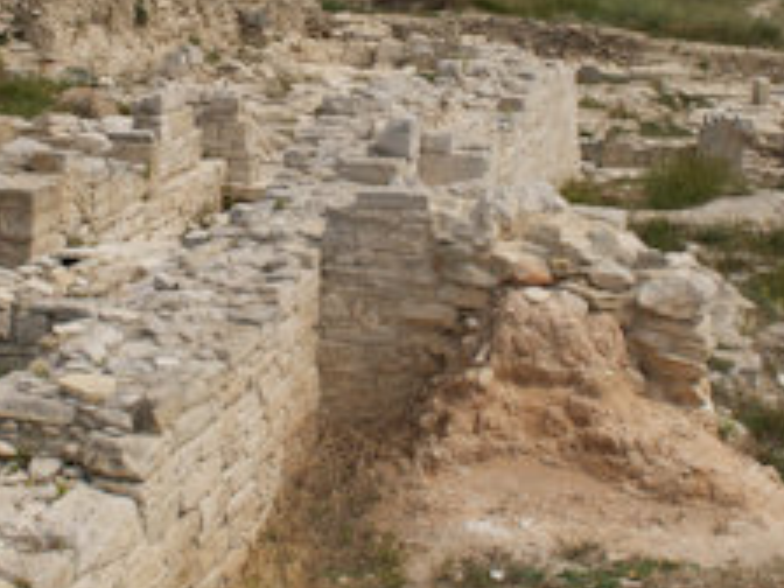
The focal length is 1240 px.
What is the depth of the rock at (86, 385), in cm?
557.4
